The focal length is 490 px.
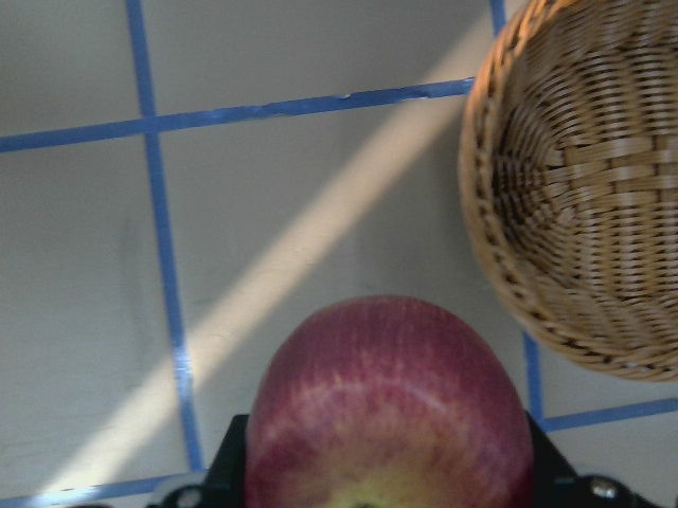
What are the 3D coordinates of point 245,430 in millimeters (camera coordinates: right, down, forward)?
(-27, 49, 137)

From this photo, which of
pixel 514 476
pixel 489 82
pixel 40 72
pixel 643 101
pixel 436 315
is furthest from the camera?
pixel 643 101

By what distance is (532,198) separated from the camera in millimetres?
328

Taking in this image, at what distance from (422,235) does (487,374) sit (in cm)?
21.7

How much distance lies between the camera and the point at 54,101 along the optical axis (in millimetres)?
311

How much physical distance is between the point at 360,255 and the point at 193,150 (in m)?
0.128

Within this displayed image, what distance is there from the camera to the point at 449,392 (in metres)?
0.110

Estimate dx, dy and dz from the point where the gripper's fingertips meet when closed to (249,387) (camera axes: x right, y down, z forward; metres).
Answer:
(-0.073, 0.032, 0.171)

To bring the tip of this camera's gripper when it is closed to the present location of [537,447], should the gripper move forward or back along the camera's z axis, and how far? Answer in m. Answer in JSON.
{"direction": "back", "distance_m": 0.035}

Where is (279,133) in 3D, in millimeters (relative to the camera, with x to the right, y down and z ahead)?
(-40, -78, 321)

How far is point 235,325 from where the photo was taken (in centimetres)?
32.7

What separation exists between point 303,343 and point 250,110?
0.749ft

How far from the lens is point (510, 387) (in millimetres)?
123

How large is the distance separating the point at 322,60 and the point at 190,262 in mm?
157

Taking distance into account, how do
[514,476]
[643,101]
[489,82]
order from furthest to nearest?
[643,101], [489,82], [514,476]

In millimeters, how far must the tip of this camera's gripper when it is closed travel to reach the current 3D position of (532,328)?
144

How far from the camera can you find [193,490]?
10.7 cm

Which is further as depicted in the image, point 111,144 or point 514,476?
point 111,144

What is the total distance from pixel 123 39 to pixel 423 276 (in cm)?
24.6

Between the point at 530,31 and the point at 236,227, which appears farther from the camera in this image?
the point at 236,227

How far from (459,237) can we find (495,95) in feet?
0.332

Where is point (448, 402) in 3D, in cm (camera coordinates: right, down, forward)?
(2.4, 3.3, 10.8)

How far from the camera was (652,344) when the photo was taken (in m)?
0.288

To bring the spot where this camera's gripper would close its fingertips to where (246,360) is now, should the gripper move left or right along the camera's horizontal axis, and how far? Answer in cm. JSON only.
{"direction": "left", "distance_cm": 7.5}

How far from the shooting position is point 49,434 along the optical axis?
0.325 metres

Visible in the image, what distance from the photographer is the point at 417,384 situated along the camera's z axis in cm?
11.0

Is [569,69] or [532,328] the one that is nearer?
[532,328]
